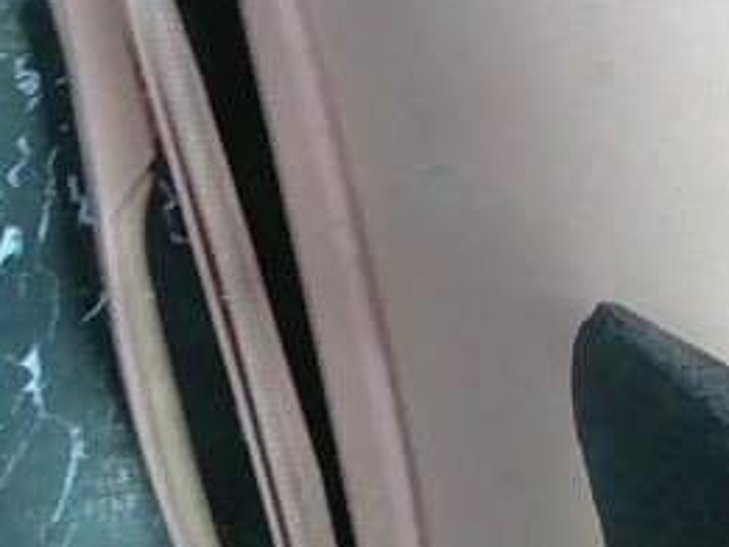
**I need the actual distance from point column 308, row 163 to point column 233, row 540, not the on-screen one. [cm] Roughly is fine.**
Approx. 13 centimetres.

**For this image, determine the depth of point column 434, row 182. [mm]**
Approx. 161 millimetres.

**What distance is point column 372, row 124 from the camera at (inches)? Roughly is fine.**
Approx. 6 inches.

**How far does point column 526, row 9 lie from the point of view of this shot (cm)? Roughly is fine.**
Approx. 15 centimetres.

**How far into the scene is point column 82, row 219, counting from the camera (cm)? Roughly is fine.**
Approx. 33 centimetres.

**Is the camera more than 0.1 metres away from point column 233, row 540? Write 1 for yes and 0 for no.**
1

